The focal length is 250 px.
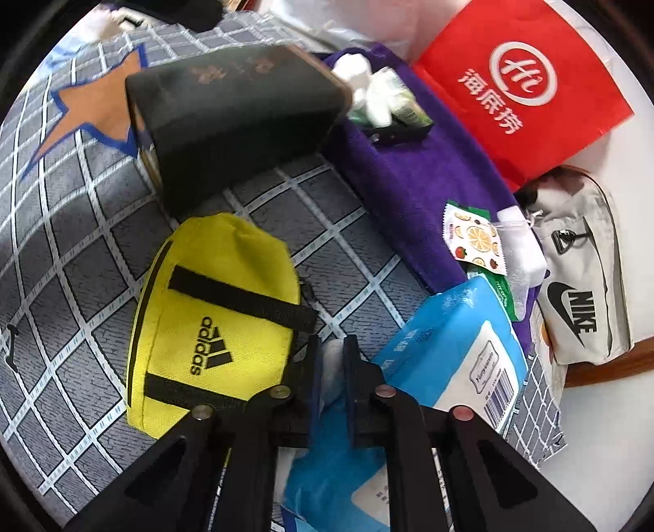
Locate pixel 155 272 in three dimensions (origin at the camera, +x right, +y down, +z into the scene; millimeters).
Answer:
(-79, -3, 93)

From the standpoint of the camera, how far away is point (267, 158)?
0.134m

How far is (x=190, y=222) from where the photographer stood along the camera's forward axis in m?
0.106

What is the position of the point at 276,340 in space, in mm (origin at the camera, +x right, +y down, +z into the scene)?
(-25, 28, 111)

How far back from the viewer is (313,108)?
0.114 metres

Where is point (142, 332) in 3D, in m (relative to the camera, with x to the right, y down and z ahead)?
(-0.080, 0.023, 0.082)

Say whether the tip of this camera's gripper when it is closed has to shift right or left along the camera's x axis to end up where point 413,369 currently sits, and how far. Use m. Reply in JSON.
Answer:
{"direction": "right", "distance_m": 0.033}

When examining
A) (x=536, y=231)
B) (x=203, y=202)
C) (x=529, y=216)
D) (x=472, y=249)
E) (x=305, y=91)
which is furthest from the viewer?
(x=529, y=216)

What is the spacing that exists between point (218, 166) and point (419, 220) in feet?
0.400

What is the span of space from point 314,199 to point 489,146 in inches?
10.09

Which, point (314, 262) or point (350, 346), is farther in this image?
point (314, 262)

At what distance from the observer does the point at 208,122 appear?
3.16 inches

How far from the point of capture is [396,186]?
0.150 metres

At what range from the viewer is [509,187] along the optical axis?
0.258 m

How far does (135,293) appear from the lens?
0.335 feet

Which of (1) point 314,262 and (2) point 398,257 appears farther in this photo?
(2) point 398,257

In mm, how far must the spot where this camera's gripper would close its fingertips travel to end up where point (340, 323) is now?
21

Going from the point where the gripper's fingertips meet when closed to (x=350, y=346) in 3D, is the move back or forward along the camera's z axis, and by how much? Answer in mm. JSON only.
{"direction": "back", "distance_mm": 22}

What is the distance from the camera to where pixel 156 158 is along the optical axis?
7.4 cm

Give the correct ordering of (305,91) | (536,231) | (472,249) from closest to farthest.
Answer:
(305,91) → (472,249) → (536,231)

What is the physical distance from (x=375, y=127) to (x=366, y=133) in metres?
0.013

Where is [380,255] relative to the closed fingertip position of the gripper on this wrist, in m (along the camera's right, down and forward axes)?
(0.032, -0.052, 0.043)

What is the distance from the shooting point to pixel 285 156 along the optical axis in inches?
5.75

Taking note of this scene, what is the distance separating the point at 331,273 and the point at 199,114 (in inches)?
4.47

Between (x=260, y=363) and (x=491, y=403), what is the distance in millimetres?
123

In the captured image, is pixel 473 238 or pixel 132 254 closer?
pixel 132 254

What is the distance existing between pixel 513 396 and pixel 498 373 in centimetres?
3.1
